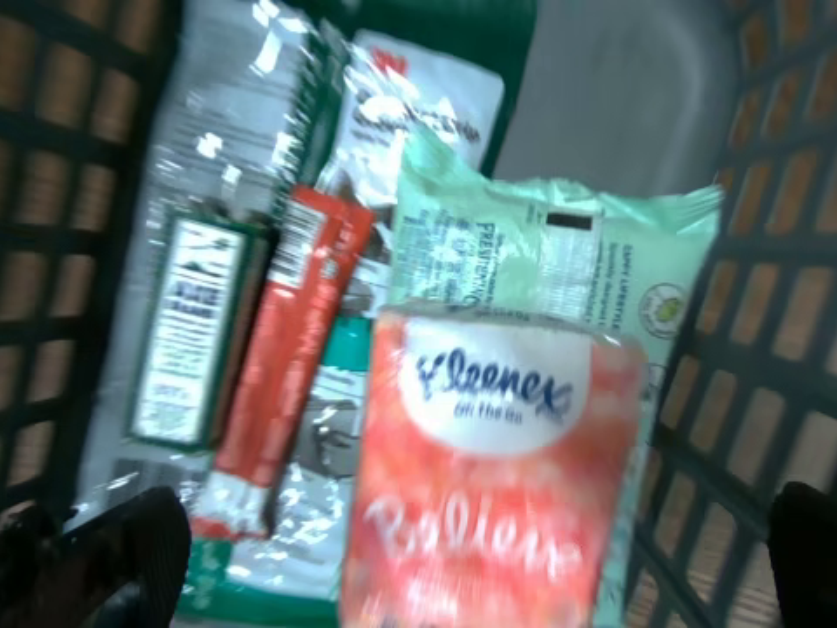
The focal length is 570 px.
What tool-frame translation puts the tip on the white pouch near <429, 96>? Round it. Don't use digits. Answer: Left two centimetres; up five centimetres; forward seventeen centimetres.
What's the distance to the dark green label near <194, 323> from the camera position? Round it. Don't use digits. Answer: Twenty-one centimetres.
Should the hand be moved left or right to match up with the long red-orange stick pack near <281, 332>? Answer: Left.
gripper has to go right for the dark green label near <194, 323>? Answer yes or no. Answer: No.
